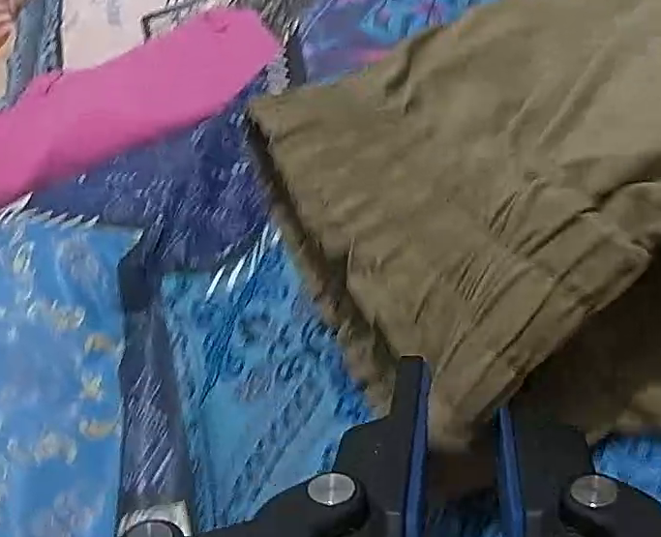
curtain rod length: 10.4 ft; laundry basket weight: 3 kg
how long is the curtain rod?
10.4 ft
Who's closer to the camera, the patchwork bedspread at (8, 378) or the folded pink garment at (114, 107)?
The patchwork bedspread is nearer the lens.
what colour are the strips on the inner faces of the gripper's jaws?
dark blue
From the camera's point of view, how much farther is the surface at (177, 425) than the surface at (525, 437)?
13.0cm, approximately.
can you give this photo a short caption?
gripper reaching for a garment
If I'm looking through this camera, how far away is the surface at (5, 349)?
It's roughly 25.8cm from the lens.
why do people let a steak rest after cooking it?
resting helps the meat hold onto its juices when you cut it.
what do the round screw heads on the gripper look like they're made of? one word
metal
